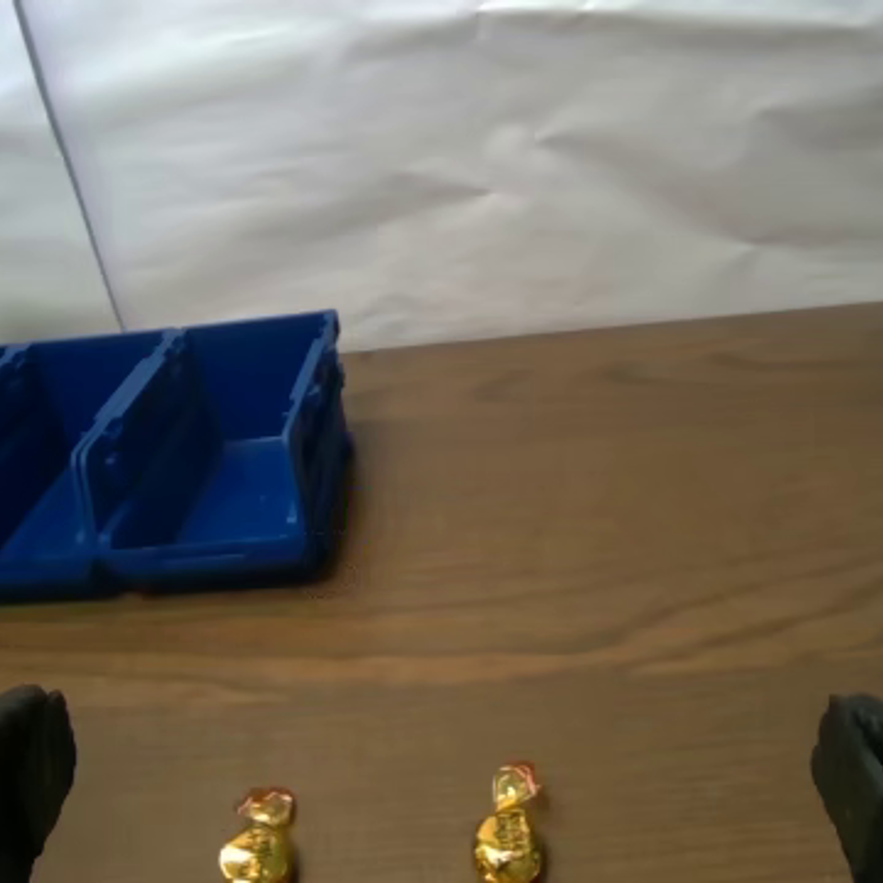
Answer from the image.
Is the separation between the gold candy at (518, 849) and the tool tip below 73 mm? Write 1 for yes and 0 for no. 0
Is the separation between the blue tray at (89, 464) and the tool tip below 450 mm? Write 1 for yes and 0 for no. 1
